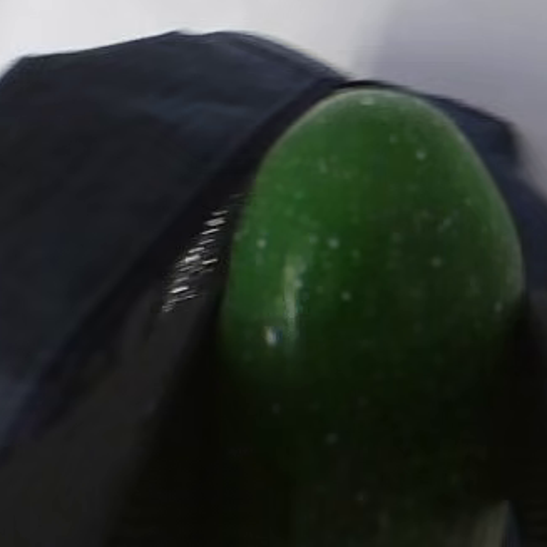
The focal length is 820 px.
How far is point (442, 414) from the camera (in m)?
0.097
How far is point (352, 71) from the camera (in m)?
0.384
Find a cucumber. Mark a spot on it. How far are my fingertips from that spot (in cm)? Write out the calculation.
Where the fingertips would meet: at (358, 347), depth ≈ 12.1 cm
Cucumber: at (373, 258), depth ≈ 9.5 cm
Ahead = object depth - fingertip depth = 9.5 - 12.1 = -2.6 cm
Right of the fingertips ≈ 0.2 cm
Down from the fingertips ≈ -1.6 cm
Distance = √(ahead² + right² + down²) = √((-2.6)² + 0.2² + (-1.6)²) = 3.1 cm
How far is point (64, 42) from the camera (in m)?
0.527
